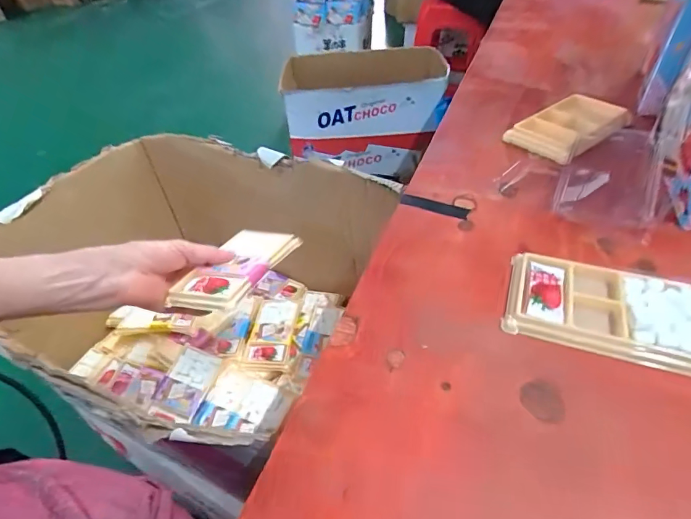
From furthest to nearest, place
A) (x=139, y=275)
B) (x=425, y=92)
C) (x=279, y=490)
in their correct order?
(x=425, y=92) → (x=139, y=275) → (x=279, y=490)

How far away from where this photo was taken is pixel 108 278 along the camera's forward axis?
34.6 cm

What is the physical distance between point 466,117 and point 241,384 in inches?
19.64

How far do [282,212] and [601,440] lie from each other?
568 millimetres

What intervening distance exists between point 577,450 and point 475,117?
0.432 m

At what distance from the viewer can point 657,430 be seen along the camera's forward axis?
0.241 meters

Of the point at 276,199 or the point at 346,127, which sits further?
the point at 346,127

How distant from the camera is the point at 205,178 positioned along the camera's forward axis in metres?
0.733

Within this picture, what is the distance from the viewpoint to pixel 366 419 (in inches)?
10.12

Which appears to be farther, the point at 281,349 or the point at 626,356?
the point at 281,349

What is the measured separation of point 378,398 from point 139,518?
0.182 meters

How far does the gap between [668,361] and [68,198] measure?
0.895m

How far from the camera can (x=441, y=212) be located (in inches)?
15.82

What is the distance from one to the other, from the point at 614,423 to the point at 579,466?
37 mm

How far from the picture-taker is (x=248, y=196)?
0.723m

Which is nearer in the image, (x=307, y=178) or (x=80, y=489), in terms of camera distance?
(x=80, y=489)

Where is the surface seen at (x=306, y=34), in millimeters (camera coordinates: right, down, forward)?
(-239, -1367, 2520)

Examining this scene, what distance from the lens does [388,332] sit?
30.1 cm

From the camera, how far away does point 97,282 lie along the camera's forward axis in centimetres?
34.4

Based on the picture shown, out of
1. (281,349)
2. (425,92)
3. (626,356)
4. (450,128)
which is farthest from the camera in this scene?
(425,92)

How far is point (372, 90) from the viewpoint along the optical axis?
1.351m

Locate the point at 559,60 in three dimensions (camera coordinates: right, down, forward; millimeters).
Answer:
(351, -325, 676)

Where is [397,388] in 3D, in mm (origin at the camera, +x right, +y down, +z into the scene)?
(34, 84, 271)
